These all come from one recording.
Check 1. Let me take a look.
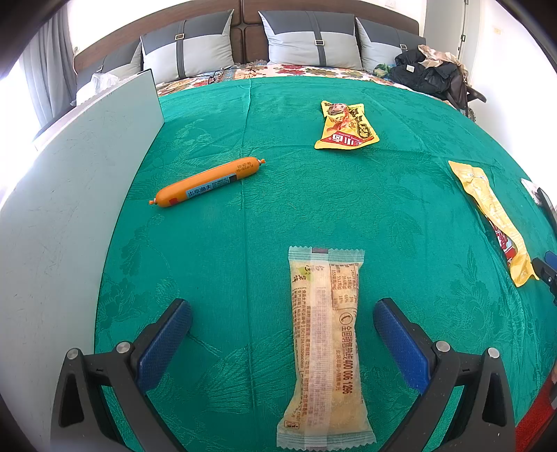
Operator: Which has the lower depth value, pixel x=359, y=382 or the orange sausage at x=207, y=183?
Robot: Pixel x=359, y=382
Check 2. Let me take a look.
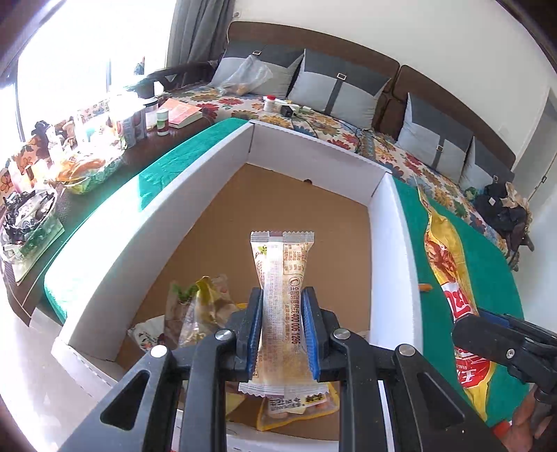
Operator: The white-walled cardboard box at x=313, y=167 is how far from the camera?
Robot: 0.426 meters
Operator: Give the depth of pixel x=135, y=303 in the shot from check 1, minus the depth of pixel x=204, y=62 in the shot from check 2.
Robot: -1.033 meters
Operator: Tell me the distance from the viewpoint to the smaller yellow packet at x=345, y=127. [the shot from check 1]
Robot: 0.209 meters
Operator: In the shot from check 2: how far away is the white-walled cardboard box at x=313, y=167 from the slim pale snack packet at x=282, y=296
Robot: 0.367 meters
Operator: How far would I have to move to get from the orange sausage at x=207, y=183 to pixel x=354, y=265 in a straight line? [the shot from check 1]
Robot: 0.123 meters
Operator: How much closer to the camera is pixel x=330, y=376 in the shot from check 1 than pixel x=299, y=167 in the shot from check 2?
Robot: 0.359 meters
